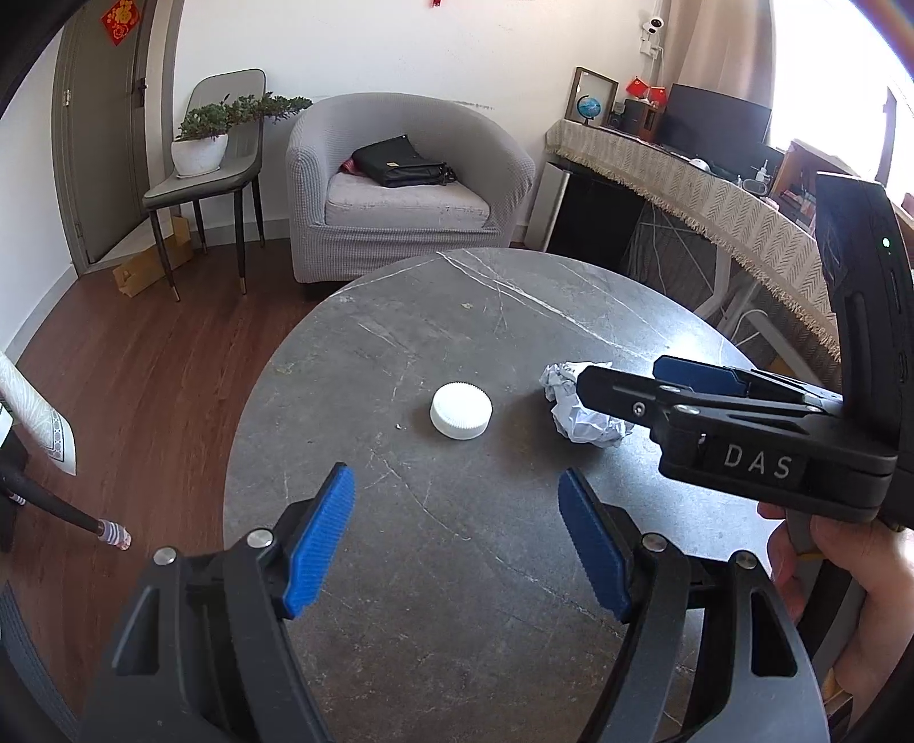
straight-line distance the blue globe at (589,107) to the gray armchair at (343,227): 1248 millimetres
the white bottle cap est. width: 31 millimetres
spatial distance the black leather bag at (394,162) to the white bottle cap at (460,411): 1124 millimetres
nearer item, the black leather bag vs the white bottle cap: the white bottle cap
